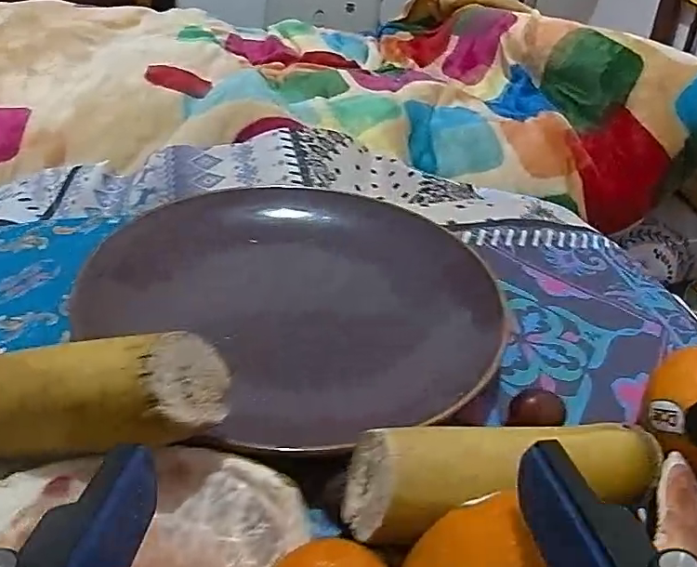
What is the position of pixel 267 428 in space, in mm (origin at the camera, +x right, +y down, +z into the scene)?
(-28, 49, 188)

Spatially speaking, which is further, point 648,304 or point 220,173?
point 220,173

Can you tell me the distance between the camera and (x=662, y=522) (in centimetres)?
15.8

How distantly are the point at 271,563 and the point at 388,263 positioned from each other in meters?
0.177

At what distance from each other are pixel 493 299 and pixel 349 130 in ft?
1.269

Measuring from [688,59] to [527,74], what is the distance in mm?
252

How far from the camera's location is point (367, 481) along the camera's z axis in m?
0.160

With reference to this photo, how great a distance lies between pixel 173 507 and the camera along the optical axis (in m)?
0.155

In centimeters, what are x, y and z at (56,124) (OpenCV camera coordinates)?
(-28.7, -15.9, 49.6)

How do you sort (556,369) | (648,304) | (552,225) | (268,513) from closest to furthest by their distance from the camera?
(268,513) < (556,369) < (648,304) < (552,225)

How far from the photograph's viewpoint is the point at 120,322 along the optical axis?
0.756 feet

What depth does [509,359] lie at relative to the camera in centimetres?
25.9

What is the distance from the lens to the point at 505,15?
0.862 m

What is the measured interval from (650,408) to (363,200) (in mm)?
194

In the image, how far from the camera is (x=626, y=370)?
262 millimetres

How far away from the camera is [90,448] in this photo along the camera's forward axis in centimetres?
15.4

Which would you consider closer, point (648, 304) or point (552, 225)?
point (648, 304)

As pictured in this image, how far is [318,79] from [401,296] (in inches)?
20.42

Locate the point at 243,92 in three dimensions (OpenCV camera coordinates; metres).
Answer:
(-0.104, -0.189, 0.537)

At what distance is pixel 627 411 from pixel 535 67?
2.229ft

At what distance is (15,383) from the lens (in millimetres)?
150

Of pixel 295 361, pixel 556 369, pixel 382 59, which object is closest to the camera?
pixel 295 361
